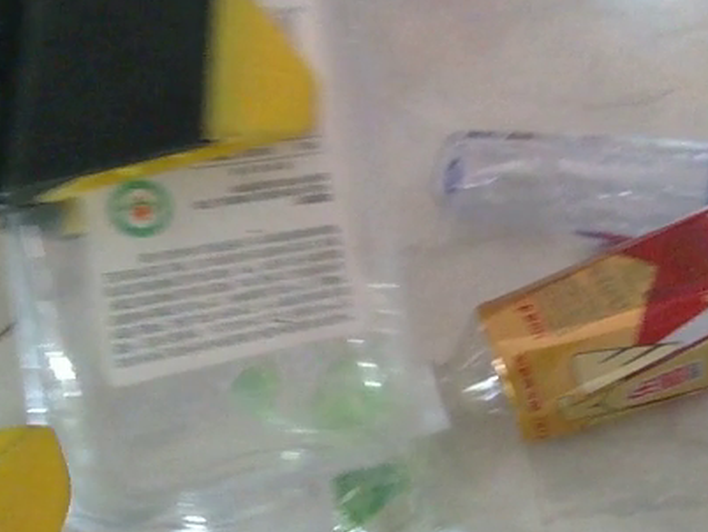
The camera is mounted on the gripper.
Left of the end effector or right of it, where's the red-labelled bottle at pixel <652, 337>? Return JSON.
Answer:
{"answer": "right"}
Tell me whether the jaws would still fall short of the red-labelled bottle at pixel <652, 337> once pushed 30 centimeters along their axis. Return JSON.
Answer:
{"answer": false}
